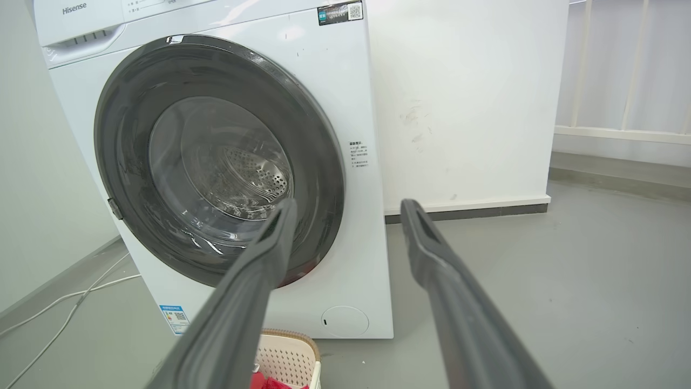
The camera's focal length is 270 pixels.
The image puts the point at <465, 163> at a depth of 105cm.
The range from the camera to the point at <192, 162> is 56cm.
Of the point at <332, 140> and the point at <107, 234>, the more distant from the viewpoint is the point at <107, 234>.
The distance separating the point at <385, 197> and the point at <280, 247> is roughly 108cm.
The point at <431, 178> has a depth from the camera of 109cm.
Seen from the camera, of the point at <385, 197> and the point at <280, 247> the further one is the point at <385, 197>.
Straight-line distance, the point at <465, 163> to the point at <192, 162>: 94cm.
